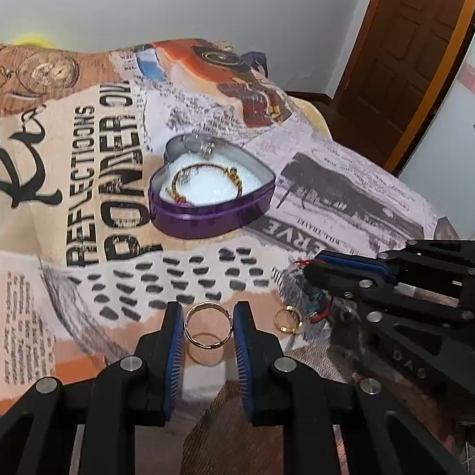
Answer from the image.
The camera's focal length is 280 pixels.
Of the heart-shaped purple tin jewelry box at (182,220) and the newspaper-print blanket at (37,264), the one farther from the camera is the heart-shaped purple tin jewelry box.
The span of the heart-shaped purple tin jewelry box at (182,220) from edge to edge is 3.6in.
